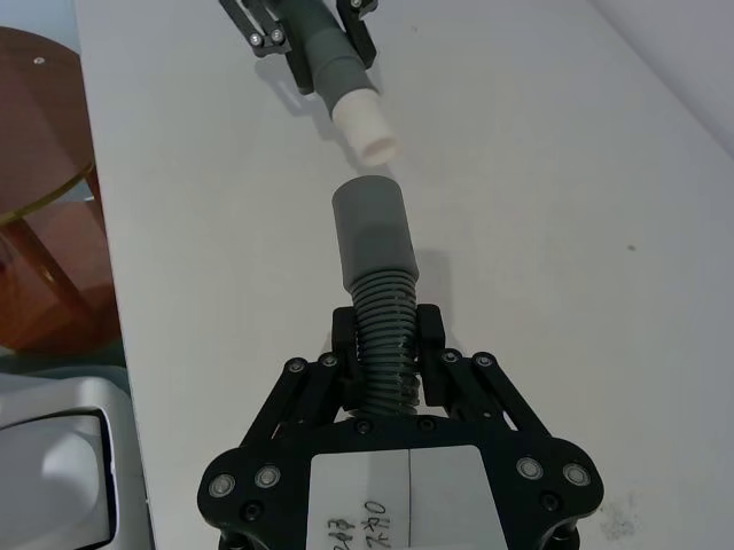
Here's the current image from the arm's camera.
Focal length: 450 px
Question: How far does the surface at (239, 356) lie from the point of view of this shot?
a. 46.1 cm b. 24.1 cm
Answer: b

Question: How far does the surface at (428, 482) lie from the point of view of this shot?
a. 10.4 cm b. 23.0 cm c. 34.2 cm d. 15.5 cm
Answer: a

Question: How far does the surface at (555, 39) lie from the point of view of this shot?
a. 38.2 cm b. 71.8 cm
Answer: a

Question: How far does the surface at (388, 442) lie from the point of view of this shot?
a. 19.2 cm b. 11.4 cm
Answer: b

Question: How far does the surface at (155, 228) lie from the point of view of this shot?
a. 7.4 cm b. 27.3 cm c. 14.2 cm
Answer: b

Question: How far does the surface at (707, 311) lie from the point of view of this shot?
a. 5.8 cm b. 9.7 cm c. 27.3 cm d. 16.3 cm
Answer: c

